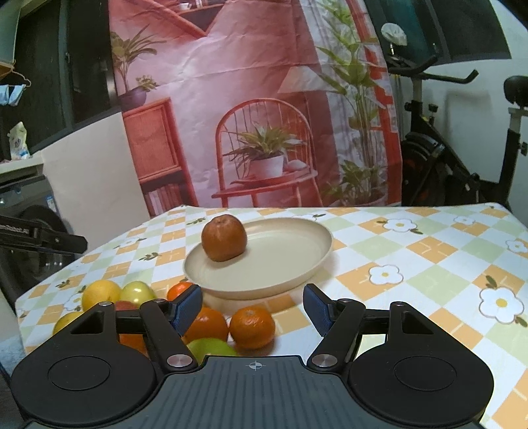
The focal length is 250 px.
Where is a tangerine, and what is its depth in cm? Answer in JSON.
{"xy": [252, 327], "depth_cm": 18.0}
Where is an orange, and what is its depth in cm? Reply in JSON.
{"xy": [206, 325], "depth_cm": 18.1}
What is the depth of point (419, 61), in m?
1.066
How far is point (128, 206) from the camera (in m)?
1.211
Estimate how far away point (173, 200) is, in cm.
95.7
